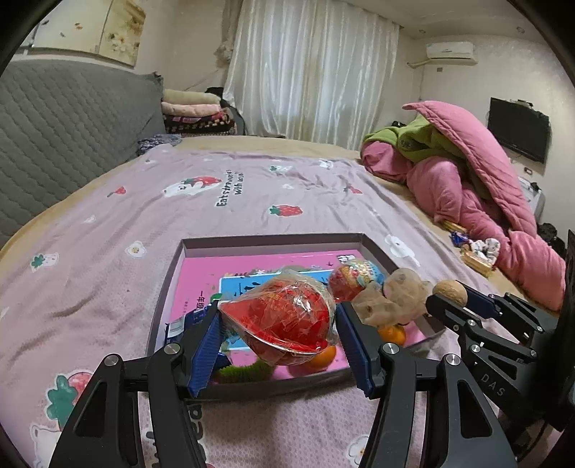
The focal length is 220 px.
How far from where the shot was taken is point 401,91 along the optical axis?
229.3 cm

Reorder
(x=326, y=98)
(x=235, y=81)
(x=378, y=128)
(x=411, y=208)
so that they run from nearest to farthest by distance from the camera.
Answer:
(x=411, y=208)
(x=235, y=81)
(x=326, y=98)
(x=378, y=128)

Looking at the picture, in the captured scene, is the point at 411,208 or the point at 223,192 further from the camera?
the point at 411,208

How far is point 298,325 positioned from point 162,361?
0.201 ft

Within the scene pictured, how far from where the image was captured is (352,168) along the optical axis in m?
0.84

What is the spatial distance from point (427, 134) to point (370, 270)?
78.6cm

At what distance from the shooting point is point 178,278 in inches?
10.76

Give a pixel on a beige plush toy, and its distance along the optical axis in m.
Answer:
(394,301), 0.185 m

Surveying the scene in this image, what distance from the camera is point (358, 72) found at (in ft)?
6.92

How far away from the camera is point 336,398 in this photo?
0.16 metres

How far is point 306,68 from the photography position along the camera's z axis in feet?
6.70

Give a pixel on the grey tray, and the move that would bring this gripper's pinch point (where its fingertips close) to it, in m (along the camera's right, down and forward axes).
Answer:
[273, 239], offset (-0.016, -0.046, 0.213)

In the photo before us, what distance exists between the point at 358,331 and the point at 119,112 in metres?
1.32

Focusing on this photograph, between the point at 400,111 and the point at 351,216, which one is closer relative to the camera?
the point at 351,216

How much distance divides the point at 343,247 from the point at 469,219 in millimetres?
469

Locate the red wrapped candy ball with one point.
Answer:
[279, 320]

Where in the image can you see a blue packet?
(182, 326)

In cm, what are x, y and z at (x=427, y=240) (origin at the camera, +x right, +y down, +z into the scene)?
(32.5, -1.5, 42.6)

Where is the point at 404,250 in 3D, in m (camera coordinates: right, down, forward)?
(0.235, 0.007, 0.390)

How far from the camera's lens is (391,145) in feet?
2.84

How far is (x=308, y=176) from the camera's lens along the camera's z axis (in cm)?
70.0
